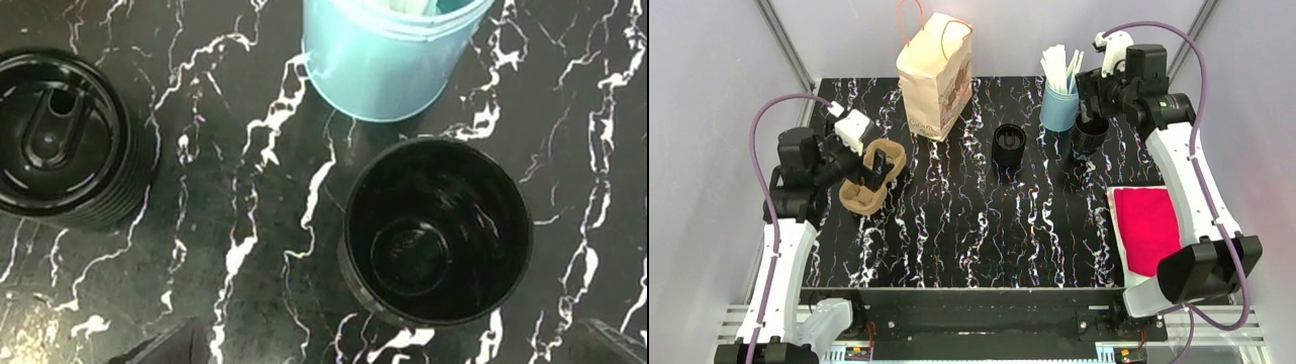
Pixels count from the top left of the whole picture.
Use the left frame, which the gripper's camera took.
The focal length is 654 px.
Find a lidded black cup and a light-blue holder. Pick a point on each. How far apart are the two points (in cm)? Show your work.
Lidded black cup: at (49, 138), depth ≈ 35.2 cm
Light-blue holder: at (385, 70), depth ≈ 36.0 cm
Offset in the image plane ≈ 18.7 cm
Depth offset = 36.0 − 35.2 = 0.8 cm
Straight-line distance = √(offset in the image plane² + depth offset²) = √(18.7² + 0.8²) = 18.7 cm
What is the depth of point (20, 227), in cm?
41.3
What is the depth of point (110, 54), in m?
0.43
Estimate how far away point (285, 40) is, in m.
0.45
